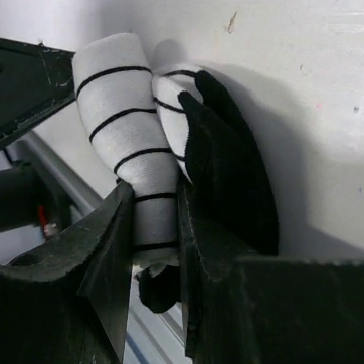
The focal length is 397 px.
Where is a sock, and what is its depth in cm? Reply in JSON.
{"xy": [117, 107], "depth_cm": 13.4}
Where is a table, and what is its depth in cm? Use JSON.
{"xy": [346, 41], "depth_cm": 8.1}
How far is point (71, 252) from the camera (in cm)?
8.0
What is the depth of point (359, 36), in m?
0.079
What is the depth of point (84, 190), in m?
0.272
